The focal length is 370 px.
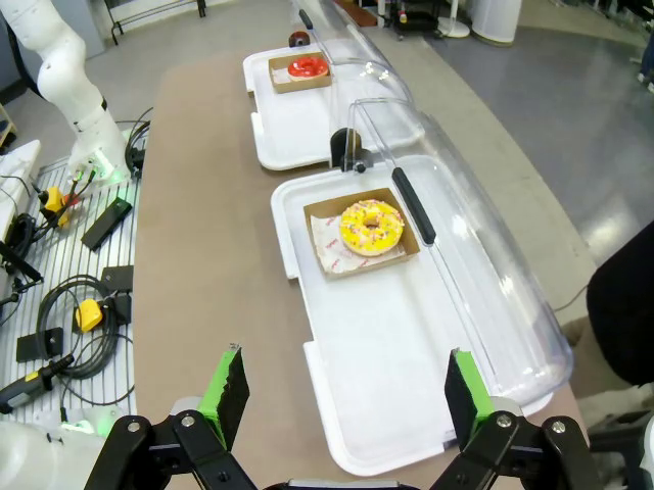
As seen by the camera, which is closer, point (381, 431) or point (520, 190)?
point (381, 431)

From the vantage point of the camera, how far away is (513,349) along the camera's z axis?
0.295 meters

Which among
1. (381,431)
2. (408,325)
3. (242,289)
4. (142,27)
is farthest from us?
(142,27)

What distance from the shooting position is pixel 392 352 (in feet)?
1.513

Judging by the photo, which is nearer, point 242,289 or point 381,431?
point 381,431

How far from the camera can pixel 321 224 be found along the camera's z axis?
569 mm

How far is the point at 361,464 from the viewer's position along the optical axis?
378 millimetres

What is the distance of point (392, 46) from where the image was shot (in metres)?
2.573

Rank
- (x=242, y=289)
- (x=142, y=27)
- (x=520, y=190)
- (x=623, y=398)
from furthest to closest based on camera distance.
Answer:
1. (x=142, y=27)
2. (x=520, y=190)
3. (x=623, y=398)
4. (x=242, y=289)

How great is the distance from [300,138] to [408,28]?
259.3cm

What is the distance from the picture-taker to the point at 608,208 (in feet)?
5.495

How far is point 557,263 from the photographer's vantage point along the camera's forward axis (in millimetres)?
1513

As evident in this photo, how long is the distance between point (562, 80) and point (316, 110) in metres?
2.805

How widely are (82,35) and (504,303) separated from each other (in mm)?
4102

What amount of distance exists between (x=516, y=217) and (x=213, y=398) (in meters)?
1.836

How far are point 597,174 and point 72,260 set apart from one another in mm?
2563

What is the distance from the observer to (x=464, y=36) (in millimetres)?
2713

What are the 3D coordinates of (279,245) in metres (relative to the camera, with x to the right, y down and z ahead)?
(-0.075, -0.011, 0.571)

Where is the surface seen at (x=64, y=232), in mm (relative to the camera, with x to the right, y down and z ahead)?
(-688, -53, 801)

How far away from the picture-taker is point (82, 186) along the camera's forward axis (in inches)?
33.13

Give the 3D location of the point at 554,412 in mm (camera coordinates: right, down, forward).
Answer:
(308, 219, 406)

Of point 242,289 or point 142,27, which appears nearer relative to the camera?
point 242,289

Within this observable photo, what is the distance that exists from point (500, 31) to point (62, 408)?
3562 mm
